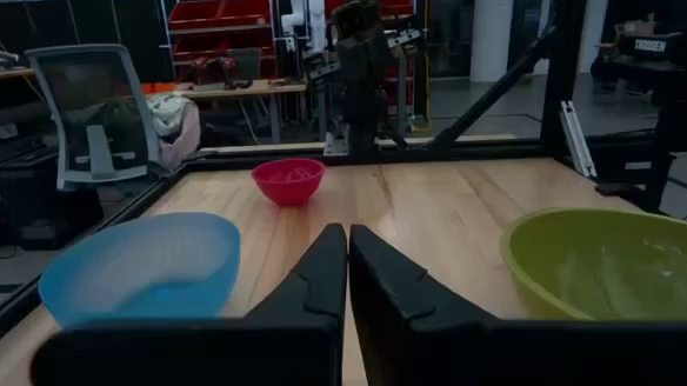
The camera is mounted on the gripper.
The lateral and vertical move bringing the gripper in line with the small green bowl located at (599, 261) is 0.21 m right and 0.11 m down.
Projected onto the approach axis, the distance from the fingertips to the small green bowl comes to 0.16 m.
